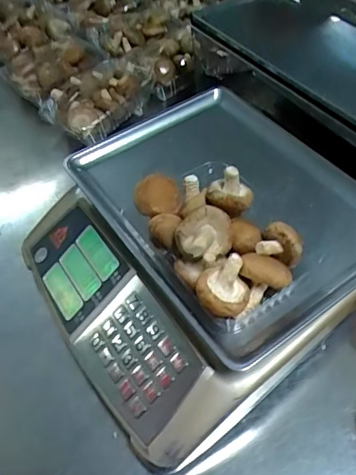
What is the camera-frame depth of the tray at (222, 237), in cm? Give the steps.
Edges: (151, 173), (253, 309)
Actual size parallel to the image plane ≈ 15.5 cm
Size in pixels = √((253 − 151)² + (309 − 173)²) = 170 px
Focal length ≈ 460 px
Distance from the camera = focal length × actual size ÷ size in pixels = 460 × 15.5 ÷ 170 = 41.9 cm
